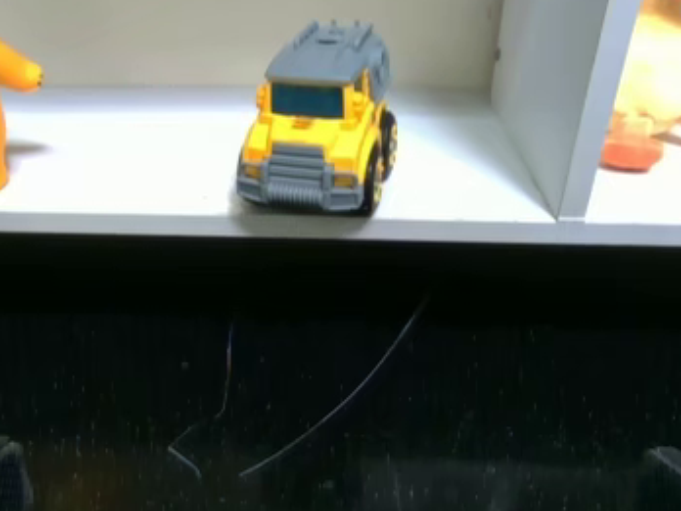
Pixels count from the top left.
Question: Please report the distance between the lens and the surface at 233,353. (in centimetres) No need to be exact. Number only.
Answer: 36

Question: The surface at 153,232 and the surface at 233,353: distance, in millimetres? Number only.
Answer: 97

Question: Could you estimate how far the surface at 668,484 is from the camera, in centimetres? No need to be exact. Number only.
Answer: 9

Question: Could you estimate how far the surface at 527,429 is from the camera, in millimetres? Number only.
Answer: 319

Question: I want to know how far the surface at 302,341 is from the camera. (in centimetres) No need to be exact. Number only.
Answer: 38

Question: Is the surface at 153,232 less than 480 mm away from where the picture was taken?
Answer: yes

